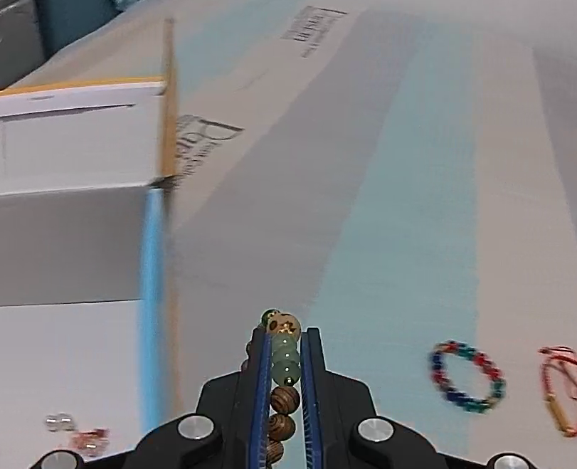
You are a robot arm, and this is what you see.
What's the depth of the point at [365, 270] in this frame? Answer in a sentence.
=> Its depth is about 407 mm.
Which is the more distant of the point at [78, 134] and the point at [501, 401]? Tell me briefly.
=> Farther: the point at [78, 134]
What's the distance to the point at [374, 75] from the camera position? Answer in a sentence.
=> The point at [374, 75] sits about 768 mm away.
Estimate depth: the point at [337, 45]. Tell me briefly.
=> Somewhere near 853 mm.
